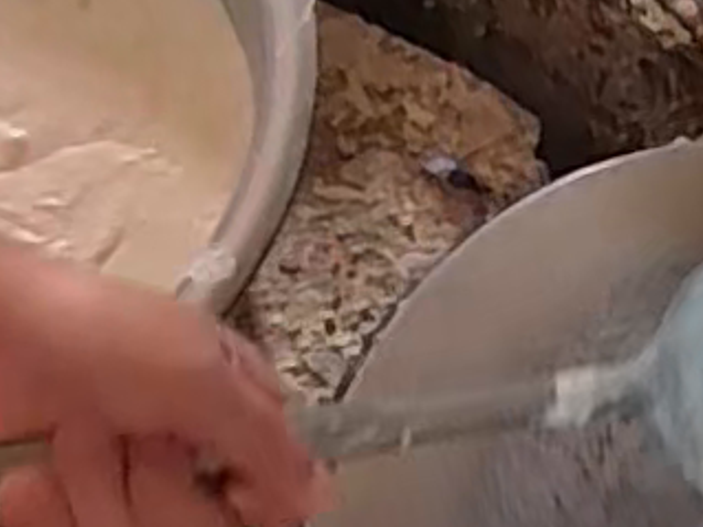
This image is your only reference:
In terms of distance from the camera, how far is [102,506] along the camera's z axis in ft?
1.16

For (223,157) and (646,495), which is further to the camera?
(223,157)

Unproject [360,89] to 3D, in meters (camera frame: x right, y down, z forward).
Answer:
(0.007, -0.120, 0.911)

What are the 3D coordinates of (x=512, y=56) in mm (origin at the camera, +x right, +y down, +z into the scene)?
(132, -170, 1074)

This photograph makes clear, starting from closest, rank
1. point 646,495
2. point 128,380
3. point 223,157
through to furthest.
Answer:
1. point 128,380
2. point 646,495
3. point 223,157

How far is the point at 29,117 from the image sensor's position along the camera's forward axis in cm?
82.9

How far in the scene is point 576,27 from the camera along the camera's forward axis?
36.19 inches

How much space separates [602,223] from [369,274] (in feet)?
1.00

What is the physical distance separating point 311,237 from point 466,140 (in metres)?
0.12

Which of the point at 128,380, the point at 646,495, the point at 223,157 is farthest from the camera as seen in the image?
the point at 223,157

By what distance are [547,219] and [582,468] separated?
112 mm

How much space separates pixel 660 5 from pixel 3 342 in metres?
0.57

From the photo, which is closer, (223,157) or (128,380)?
(128,380)

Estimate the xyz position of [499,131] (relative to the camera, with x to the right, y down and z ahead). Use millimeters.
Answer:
(101, -90, 892)

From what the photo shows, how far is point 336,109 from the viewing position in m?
0.91

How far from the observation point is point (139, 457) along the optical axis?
0.36m

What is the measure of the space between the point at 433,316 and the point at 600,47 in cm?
41.1

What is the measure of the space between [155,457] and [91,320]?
0.134 feet

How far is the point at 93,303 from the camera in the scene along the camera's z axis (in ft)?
1.18

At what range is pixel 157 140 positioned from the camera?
825mm

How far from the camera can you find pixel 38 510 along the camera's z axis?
358 millimetres

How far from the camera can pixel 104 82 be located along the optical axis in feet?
2.80
